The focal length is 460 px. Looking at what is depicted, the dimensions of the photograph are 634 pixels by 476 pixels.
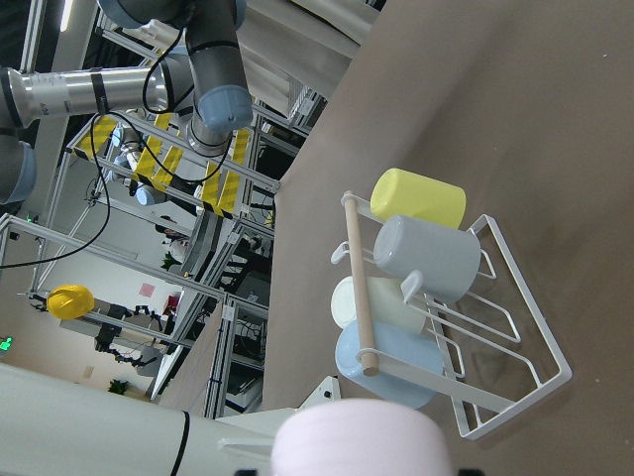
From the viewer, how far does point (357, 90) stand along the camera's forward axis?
4.280ft

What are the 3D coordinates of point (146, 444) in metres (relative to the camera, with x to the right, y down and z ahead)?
(-0.234, 0.283, 0.621)

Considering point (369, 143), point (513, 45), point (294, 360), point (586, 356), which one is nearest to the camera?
point (586, 356)

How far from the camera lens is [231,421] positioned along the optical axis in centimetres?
74.8

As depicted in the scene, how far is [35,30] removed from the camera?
137.6cm

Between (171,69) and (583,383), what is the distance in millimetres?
852

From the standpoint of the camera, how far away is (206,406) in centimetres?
162.6

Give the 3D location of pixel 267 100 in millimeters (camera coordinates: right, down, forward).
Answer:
(-271, -732, 2471)

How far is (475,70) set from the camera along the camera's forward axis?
0.746 metres

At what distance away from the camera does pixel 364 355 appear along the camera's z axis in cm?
36.9

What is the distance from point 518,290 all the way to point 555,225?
0.250ft

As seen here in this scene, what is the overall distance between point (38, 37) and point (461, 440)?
1.600 metres

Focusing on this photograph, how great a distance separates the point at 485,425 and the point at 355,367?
0.482 ft

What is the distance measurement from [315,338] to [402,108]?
506 millimetres

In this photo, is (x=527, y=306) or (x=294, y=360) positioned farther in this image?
(x=294, y=360)

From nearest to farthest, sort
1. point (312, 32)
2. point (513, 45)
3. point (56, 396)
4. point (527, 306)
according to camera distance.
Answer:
point (527, 306) < point (56, 396) < point (513, 45) < point (312, 32)

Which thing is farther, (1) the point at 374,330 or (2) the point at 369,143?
(2) the point at 369,143

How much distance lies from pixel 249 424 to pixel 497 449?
1.408ft

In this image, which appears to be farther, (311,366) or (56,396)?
(311,366)

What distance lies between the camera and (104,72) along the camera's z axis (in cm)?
86.2

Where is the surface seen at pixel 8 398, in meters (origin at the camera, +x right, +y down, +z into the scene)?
(-0.397, 0.207, 0.583)

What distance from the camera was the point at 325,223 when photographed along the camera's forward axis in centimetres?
112.0

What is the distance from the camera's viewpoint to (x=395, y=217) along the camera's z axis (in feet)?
1.448
